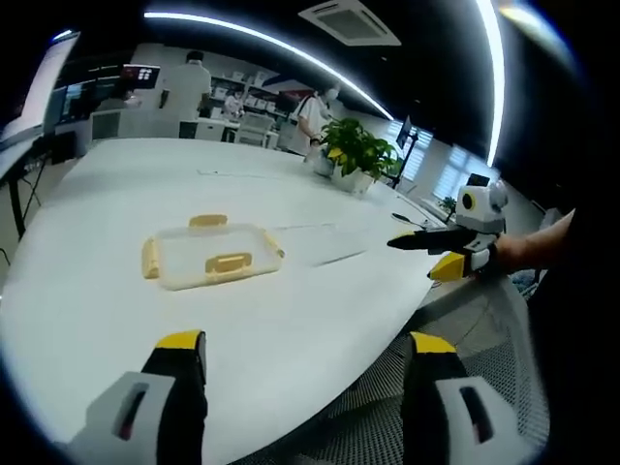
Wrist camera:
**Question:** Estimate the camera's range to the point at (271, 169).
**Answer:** 77.9 centimeters or so.

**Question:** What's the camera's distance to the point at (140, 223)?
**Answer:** Maybe 24.8 centimeters.

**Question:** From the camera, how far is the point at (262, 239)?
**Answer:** About 33.8 centimeters.

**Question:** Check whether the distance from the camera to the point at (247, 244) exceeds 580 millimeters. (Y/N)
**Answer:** N.

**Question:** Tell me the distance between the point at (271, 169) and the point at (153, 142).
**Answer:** Just about 58.5 centimeters.

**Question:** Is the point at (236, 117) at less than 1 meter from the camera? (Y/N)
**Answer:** N.

